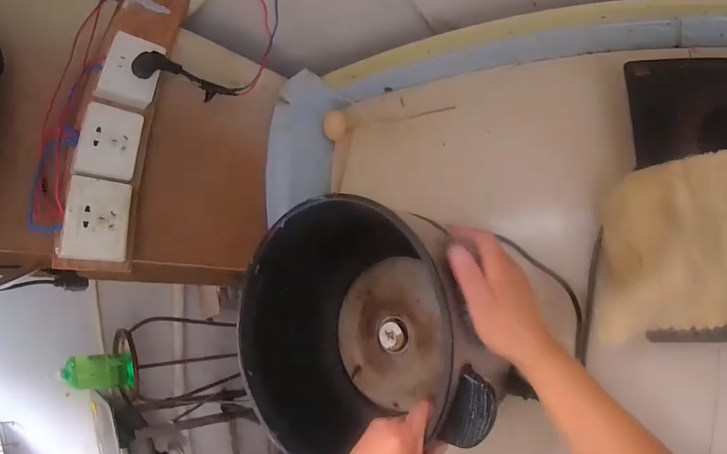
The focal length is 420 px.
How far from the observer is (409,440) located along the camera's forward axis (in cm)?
29.9

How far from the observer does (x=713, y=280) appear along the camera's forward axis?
294 millimetres

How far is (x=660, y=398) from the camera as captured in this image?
382 millimetres

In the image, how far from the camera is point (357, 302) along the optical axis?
533 mm

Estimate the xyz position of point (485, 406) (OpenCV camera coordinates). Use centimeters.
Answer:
(9.4, 14.3, 29.9)

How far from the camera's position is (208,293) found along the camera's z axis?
1.437 m

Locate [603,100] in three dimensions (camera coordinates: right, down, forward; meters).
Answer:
(0.314, -0.188, 0.486)

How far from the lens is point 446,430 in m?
0.310

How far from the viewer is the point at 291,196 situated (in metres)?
0.664

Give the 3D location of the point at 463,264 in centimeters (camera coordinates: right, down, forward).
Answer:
(7.9, 3.0, 32.1)

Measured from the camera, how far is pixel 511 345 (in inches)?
11.86

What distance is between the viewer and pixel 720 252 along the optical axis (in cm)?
29.1
